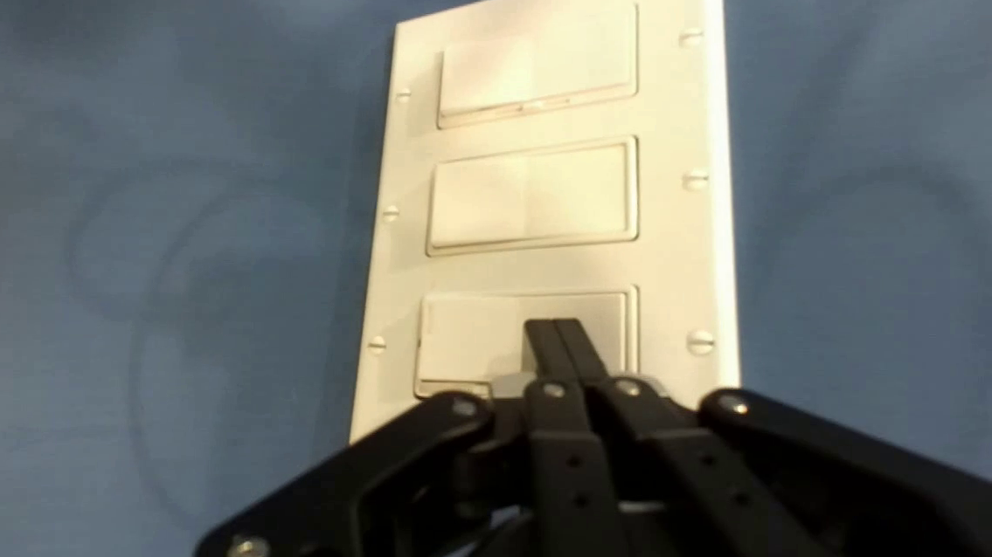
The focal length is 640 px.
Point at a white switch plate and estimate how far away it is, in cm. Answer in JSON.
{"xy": [673, 258], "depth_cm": 17.1}
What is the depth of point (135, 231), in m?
0.286
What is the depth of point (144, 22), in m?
0.325
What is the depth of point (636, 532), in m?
0.090
